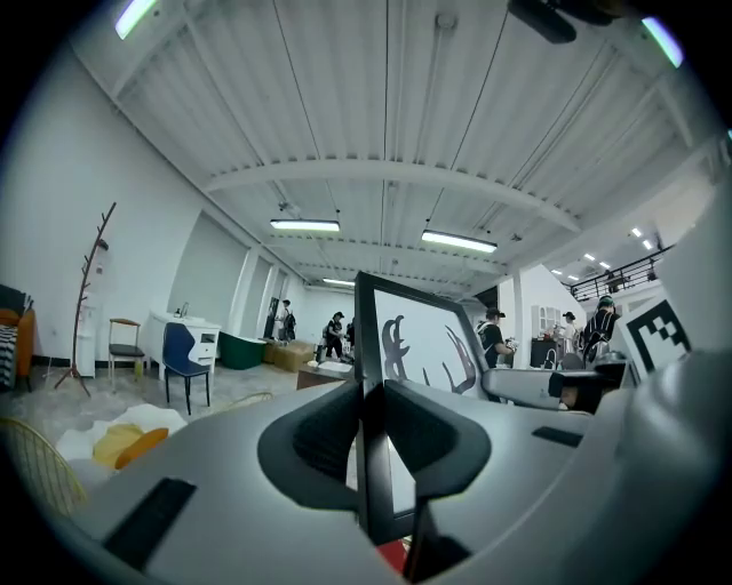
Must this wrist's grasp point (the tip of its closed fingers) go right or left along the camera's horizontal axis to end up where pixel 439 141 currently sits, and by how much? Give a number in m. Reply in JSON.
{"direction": "right", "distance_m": 0.651}

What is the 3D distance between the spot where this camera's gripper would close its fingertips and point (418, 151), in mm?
2040

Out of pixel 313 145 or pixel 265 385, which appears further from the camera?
pixel 265 385

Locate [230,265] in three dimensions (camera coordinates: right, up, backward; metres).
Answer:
(-2.879, 0.617, -3.002)

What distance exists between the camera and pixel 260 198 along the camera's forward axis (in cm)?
233.7

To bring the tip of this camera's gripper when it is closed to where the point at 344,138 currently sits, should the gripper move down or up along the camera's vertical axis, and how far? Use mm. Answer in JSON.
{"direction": "up", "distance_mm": 1617}

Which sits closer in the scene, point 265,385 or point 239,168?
point 239,168

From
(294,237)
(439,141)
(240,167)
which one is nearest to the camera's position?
(439,141)

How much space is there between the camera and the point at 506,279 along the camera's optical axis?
336.1 cm

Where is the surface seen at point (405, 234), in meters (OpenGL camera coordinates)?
(0.645, 1.097, -3.002)

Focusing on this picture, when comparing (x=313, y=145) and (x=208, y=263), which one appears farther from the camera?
(x=208, y=263)

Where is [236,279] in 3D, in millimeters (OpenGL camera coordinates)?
(-2913, 351, -3236)

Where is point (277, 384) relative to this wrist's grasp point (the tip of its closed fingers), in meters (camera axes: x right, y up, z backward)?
(-1.553, -1.443, -2.409)

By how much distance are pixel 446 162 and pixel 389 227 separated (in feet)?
4.91

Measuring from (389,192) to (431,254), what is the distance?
68.90 inches

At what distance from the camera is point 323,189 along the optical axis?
212.2 centimetres

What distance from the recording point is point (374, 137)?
133.2cm

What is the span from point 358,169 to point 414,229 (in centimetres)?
148.1

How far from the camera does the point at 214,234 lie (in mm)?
2438

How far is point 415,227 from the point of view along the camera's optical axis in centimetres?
274.2

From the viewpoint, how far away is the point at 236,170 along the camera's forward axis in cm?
173.6

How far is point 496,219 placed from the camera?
2.07m

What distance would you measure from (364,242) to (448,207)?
1.85 m

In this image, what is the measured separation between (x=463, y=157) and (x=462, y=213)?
90.9 centimetres

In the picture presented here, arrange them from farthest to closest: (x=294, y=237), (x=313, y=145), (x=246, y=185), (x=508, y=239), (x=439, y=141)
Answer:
1. (x=294, y=237)
2. (x=508, y=239)
3. (x=246, y=185)
4. (x=313, y=145)
5. (x=439, y=141)

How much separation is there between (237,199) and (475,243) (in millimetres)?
3911

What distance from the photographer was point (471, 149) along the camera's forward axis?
122.9 centimetres
